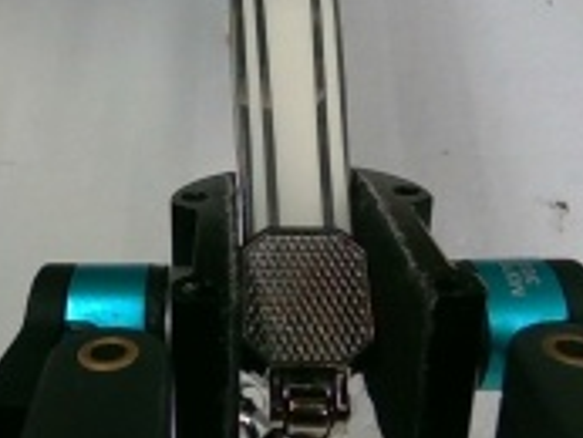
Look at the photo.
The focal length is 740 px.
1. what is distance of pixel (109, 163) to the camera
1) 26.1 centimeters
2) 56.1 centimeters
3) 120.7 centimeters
1
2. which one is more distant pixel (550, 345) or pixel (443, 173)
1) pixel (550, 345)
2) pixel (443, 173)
2
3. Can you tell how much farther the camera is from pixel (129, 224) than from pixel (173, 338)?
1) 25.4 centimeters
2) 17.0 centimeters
2
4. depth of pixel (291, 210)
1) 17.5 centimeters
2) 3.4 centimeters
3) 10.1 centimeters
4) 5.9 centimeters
3
